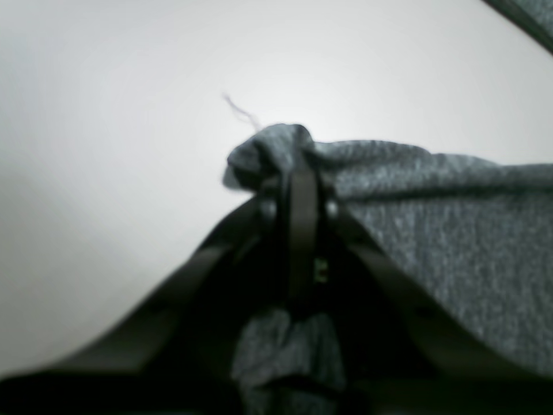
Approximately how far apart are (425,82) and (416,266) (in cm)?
10.0

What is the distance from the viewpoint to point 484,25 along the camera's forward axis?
18.0 cm

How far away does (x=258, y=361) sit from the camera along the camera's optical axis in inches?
4.43

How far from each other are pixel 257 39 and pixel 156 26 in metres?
0.05

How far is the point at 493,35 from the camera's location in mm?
179

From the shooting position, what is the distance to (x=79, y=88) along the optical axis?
0.465ft

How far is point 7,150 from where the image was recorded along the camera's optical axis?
134 mm

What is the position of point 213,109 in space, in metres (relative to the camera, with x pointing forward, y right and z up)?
(0.147, -0.029, 0.045)

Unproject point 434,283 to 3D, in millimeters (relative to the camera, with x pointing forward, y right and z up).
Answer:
(131, 68, -33)

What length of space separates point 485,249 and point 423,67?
0.333ft

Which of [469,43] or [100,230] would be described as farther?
[469,43]

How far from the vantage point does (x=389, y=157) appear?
0.457 ft

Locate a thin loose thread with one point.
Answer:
(239, 111)

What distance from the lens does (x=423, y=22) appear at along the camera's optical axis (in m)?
0.17

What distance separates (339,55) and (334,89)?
2.0 centimetres

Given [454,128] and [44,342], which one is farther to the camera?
[454,128]

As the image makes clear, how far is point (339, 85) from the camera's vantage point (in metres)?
0.16

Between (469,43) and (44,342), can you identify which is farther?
(469,43)
